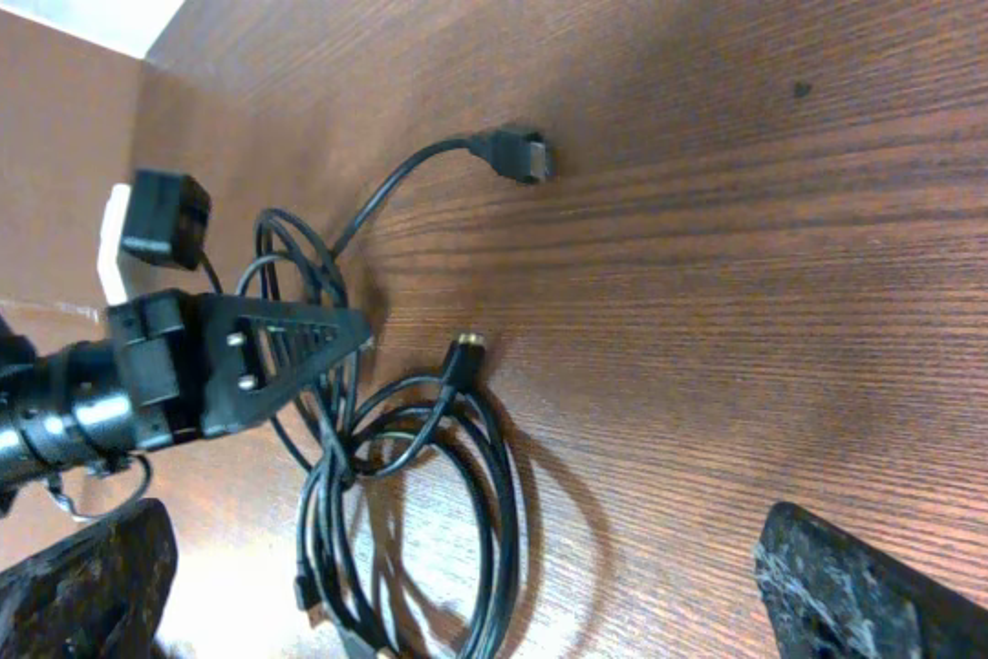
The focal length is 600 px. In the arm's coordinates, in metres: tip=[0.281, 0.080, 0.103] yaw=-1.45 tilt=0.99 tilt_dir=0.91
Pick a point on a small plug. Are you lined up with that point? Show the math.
Small plug: at (465, 350)
Going straight down, the gripper lands at: (762, 503)
Offset right in the picture ≈ -0.121 m
Offset up in the picture ≈ 0.058 m
Picture right, in the arm's axes = (cos(yaw), sin(yaw)) = (cos(-1.45), sin(-1.45)) = (0.121, -0.993)
Picture up, in the arm's axes = (-sin(yaw), cos(yaw)) = (0.993, 0.121)
Move = offset right * picture right + offset up * picture up = -0.121 * (0.121, -0.993) + 0.058 * (0.993, 0.121) = (0.043, 0.127) m
Goal = tip + move = (0.281, 0.080) + (0.043, 0.127) = (0.324, 0.207) m
Distance to move = sqrt(0.043^2 + 0.127^2) = 0.134 m
Lined up (within 0.02 m)? 0.134 >= 0.02, so no
